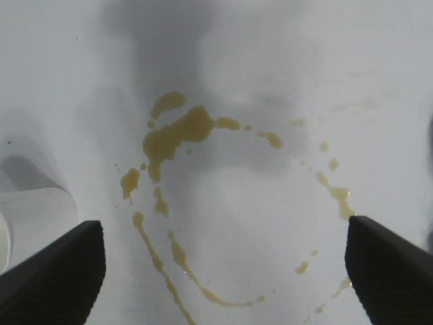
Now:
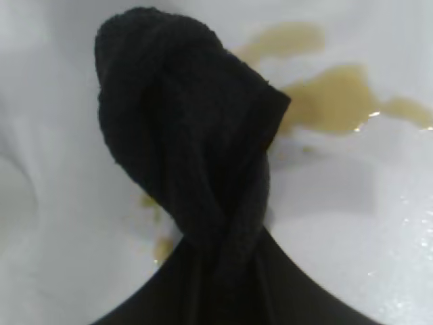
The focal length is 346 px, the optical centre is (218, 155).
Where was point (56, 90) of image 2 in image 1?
[74, 148]
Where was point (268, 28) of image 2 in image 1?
[159, 96]
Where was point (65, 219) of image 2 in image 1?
[89, 212]
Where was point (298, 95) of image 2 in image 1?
[179, 124]
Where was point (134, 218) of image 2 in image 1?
[120, 205]
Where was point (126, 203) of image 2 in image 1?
[114, 198]
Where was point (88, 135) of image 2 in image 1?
[91, 167]
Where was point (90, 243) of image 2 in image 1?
[102, 223]
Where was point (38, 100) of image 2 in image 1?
[67, 155]
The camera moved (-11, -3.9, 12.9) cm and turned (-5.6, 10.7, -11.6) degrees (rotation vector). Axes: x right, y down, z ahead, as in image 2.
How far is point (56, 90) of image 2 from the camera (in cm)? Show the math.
Same point in image 1: (74, 148)
Lens distortion: small
Without the rotation = (74, 148) rotated by (5.6, -10.7, 11.6) degrees = (-2, 72)
Shift in x = -2 - 56 = -58 px
Pixels from centre = -2 - 218 = -220 px
Depth = (focal length * move right - pixels from centre * move ahead) / shift = (346 * (-11) - (-220) * 12.9) / (-58) = (-3806 - (-2838)) / (-58) = -968 / (-58) = 16.7 cm
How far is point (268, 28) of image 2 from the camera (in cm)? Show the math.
Same point in image 1: (159, 96)
Lens distortion: small
Without the rotation = (159, 96) rotated by (5.6, -10.7, 11.6) degrees = (106, 38)
Shift in x = 106 - 268 = -162 px
Pixels from centre = 106 - 218 = -112 px
Depth = (focal length * move right - pixels from centre * move ahead) / shift = (346 * (-11) - (-112) * 12.9) / (-162) = (-3806 - (-1444.8)) / (-162) = -2361.2 / (-162) = 14.6 cm
